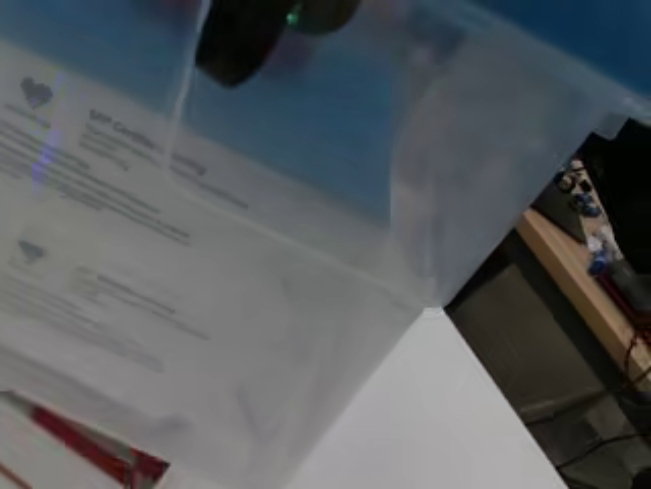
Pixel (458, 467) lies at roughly fifty centimetres from the camera.
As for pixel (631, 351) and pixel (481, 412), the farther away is pixel (631, 351).
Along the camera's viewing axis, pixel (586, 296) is ninety-eight centimetres out.
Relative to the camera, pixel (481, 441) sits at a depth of fifty-three centimetres.
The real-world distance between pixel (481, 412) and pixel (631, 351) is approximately fifty-four centimetres.
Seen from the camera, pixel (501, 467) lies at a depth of fifty-three centimetres.
